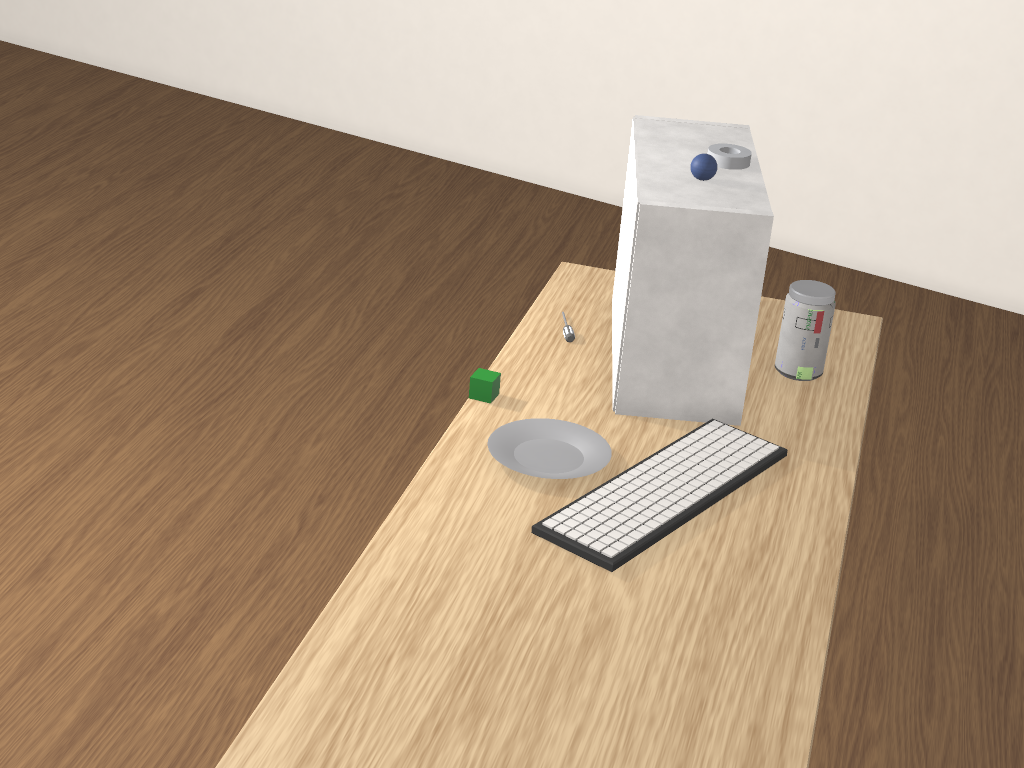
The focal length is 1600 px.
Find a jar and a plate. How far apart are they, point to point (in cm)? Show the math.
Jar: pixel (805, 330), depth: about 251.1 cm
Plate: pixel (549, 448), depth: about 228.3 cm
Difference across the image: about 44.3 cm
Depth difference = 251.1 - 228.3 = 22.8 cm
Total distance = sqrt(difference across the image^2 + depth difference^2) = sqrt(44.3^2 + 22.8^2) = 49.8 cm
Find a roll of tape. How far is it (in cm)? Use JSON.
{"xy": [730, 156], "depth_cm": 241.9}
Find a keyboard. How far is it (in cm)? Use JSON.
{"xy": [658, 494], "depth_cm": 216.4}
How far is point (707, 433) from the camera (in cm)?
233.4
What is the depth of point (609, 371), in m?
2.533
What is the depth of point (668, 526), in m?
2.098
